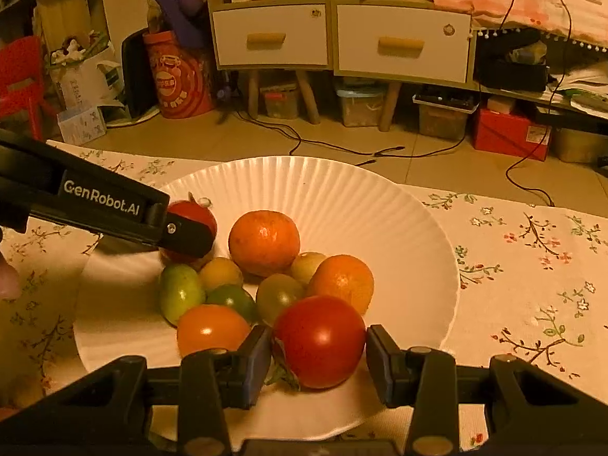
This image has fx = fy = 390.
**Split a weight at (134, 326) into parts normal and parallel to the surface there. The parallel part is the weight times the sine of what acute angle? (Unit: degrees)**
Roughly 30 deg.

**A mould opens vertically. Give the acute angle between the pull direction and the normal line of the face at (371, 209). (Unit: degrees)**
Roughly 25 deg.

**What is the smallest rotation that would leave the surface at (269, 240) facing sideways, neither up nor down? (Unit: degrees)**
Roughly 52 deg.

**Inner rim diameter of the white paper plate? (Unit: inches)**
Roughly 7.8 inches.

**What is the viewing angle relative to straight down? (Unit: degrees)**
Roughly 50 deg.

